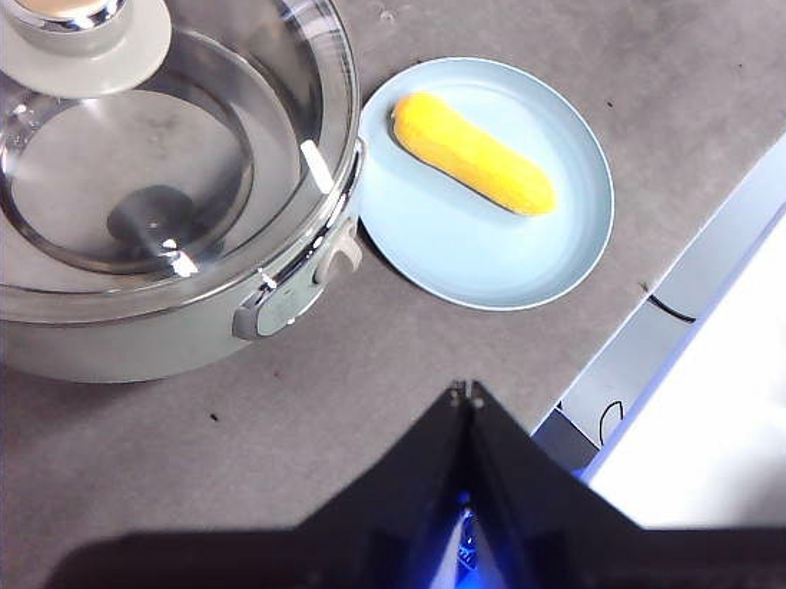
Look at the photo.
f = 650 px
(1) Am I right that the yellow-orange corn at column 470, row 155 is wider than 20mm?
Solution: yep
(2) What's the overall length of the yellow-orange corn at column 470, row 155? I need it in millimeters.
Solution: Around 136mm, longest side.
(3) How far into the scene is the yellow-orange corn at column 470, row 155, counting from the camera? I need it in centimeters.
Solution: That's 45.6cm.
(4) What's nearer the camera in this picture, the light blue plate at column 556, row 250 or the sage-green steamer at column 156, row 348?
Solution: The sage-green steamer is nearer.
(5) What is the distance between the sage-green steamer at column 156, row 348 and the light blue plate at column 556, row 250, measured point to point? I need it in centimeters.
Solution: Estimated: 27.9cm.
